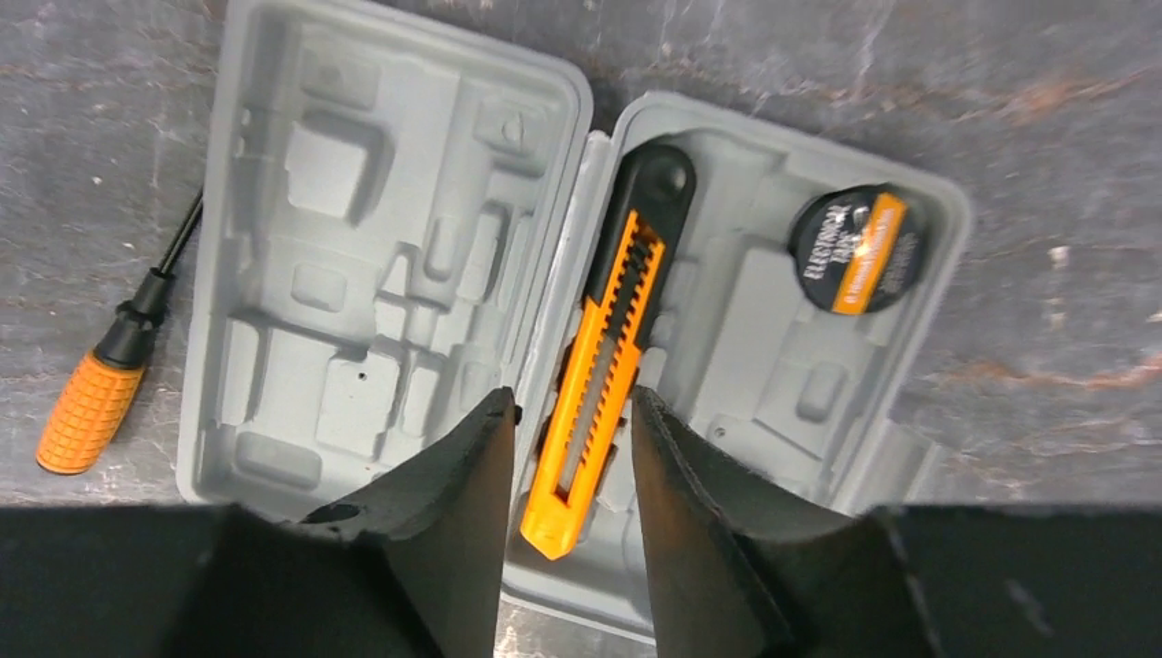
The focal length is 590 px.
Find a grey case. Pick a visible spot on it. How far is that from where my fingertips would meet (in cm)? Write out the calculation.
Where the fingertips would meet: pixel (573, 399), depth: about 14.9 cm
Grey case: pixel (409, 170), depth: about 21.4 cm
Forward = object depth - fingertip depth = 21.4 - 14.9 = 6.5 cm
Right of the fingertips: about -6.0 cm
Down from the fingertips: about -7.5 cm
Straight-line distance = sqrt(forward^2 + right^2 + down^2) = sqrt(6.5^2 + (-6.0)^2 + (-7.5)^2) = 11.6 cm
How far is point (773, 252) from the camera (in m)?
0.207
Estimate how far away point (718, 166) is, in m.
0.211
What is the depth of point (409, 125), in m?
0.211
